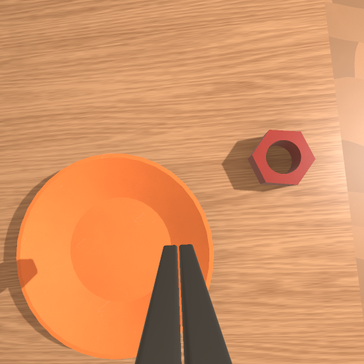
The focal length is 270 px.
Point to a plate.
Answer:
[105,249]

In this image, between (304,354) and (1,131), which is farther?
(1,131)

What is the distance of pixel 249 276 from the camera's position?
20.7 centimetres

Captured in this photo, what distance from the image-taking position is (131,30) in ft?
0.751

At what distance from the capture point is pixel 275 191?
0.210 metres

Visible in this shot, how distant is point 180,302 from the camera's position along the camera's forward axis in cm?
19.4

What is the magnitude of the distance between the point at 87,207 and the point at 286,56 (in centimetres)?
20.2

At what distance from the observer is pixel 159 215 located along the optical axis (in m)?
0.212

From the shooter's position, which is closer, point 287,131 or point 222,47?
point 287,131

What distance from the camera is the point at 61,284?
0.685 ft

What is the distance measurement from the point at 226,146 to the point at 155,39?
11.0 cm

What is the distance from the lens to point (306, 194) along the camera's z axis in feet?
0.681

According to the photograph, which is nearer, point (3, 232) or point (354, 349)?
point (354, 349)

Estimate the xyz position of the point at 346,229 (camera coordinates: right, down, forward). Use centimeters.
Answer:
(12.6, 3.6, 20.3)

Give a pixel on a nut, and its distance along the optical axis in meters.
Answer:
(295, 152), 0.198 meters

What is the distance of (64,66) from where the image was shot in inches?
9.13

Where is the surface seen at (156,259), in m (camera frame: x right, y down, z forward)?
(-0.020, 0.061, 0.210)

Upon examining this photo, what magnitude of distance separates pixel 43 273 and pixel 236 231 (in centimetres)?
15.4

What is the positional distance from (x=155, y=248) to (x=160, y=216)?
0.083ft
